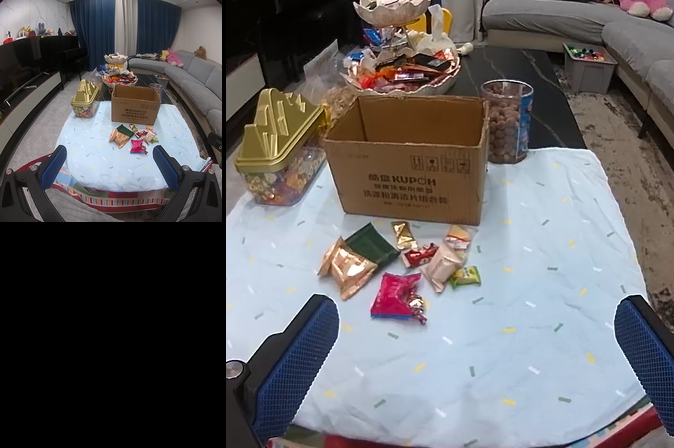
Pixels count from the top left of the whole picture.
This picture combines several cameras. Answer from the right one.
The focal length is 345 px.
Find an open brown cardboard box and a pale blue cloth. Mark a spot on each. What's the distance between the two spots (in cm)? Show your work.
Open brown cardboard box: pixel (411, 169), depth ≈ 47.6 cm
Pale blue cloth: pixel (528, 347), depth ≈ 38.9 cm
Difference across the image ≈ 27.1 cm
Depth difference = 47.6 − 38.9 = 8.7 cm
Total distance = √(difference across the image² + depth difference²) = √(27.1² + 8.7²) = 28.5 cm
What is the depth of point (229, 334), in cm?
37.4
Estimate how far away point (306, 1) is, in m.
1.73
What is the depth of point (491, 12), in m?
1.92
